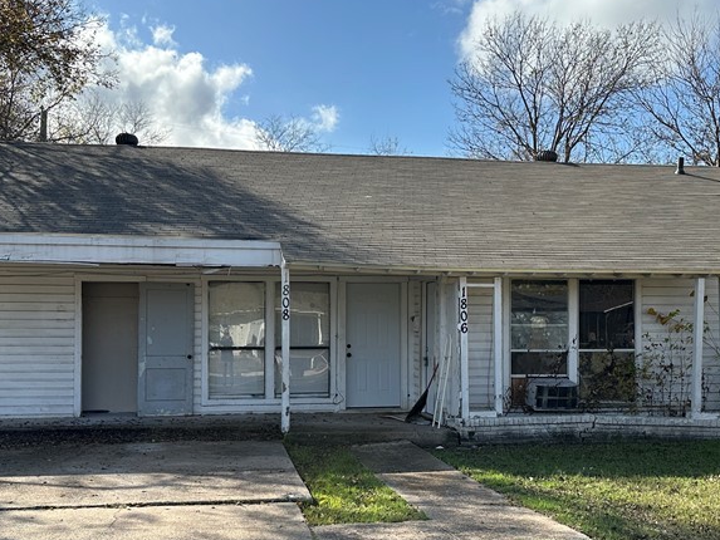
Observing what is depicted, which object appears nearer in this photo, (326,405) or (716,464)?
(716,464)

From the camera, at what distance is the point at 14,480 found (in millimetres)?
7759

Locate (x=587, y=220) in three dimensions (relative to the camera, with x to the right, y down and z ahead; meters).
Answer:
(3.88, -0.83, 12.46)

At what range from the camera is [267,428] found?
10.8m

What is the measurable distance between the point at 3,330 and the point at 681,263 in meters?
10.4

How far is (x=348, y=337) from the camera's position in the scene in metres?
12.3

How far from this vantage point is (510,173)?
594 inches

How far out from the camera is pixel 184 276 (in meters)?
12.0

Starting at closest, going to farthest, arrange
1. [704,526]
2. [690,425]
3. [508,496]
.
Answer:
1. [704,526]
2. [508,496]
3. [690,425]

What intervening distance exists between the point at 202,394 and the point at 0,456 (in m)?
3.40

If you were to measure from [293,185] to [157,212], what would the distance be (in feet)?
9.40

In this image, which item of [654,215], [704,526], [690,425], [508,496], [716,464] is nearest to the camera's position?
[704,526]

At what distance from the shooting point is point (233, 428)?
10790mm

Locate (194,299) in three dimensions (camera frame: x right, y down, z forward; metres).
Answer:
(-2.71, 0.50, 12.11)

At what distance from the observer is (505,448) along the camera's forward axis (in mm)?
9726

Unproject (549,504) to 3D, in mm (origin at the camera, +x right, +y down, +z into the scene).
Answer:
(1776, 2193, 6659)

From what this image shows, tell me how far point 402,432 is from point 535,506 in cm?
392

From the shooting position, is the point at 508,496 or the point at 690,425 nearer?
the point at 508,496

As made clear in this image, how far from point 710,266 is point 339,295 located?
5.73 m

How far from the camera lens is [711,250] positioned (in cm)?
1148

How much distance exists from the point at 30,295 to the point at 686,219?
11.1 m

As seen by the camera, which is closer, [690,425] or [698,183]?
[690,425]

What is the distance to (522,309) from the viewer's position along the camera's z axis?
1157 cm
